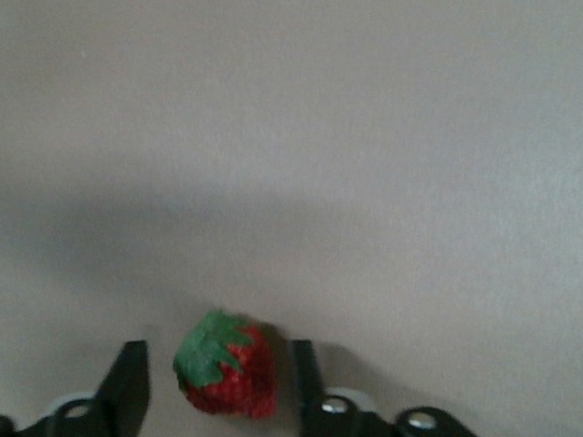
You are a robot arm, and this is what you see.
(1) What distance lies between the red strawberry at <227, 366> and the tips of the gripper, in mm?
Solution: 17 millimetres
